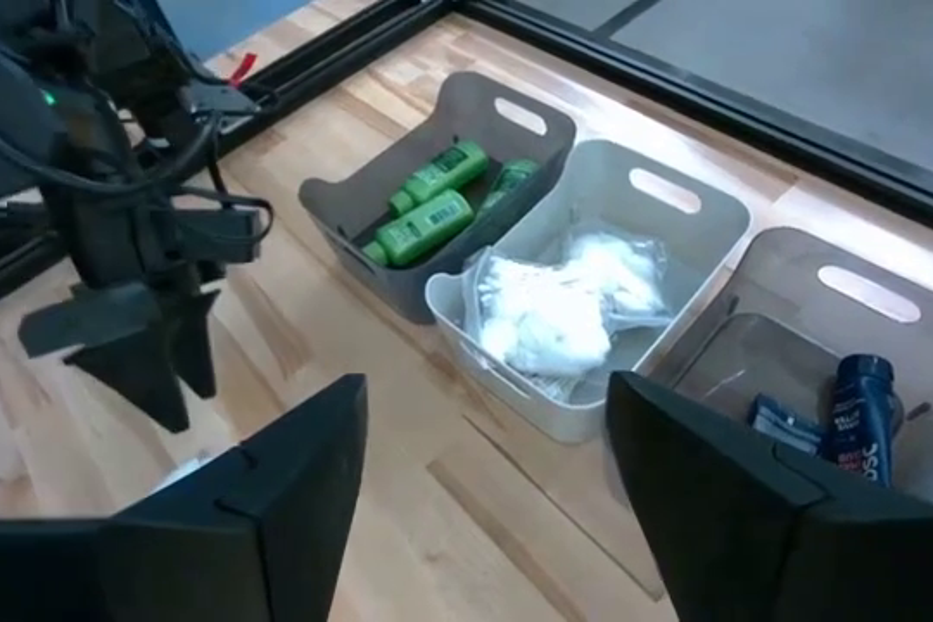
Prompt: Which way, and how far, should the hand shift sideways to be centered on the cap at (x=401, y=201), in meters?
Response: Close to 0.051 m left.

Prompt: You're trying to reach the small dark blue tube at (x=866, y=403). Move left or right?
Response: Right, as far as I can tell.

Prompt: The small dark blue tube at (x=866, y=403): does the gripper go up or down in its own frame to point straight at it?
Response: It's down.

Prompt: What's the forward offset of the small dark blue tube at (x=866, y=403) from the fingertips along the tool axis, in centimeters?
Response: Roughly 19.8 cm.

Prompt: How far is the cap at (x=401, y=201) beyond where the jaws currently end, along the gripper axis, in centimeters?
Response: Around 39.3 cm to go.

